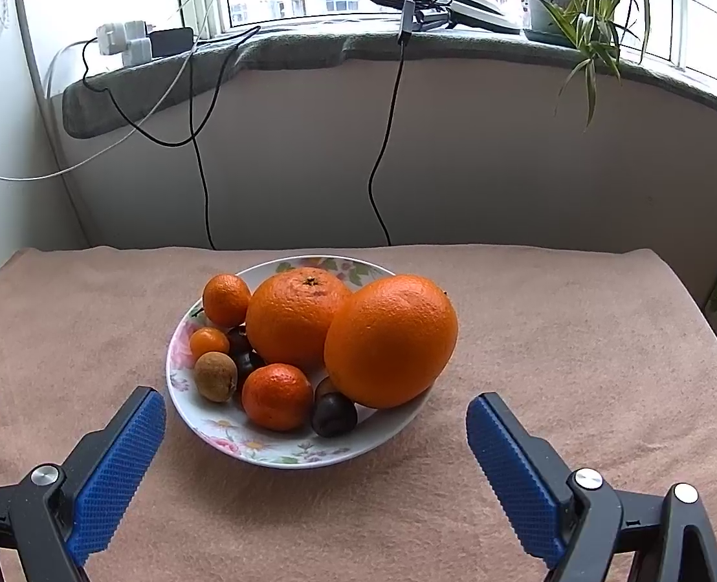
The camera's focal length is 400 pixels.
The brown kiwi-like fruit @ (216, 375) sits 22.0cm from the camera.
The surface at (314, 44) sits 38.8cm from the camera.
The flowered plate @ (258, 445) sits 20.1cm from the camera.
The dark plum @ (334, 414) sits 20.7cm from the camera.
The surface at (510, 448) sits 8.7cm from the camera.
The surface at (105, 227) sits 55.2cm from the camera.
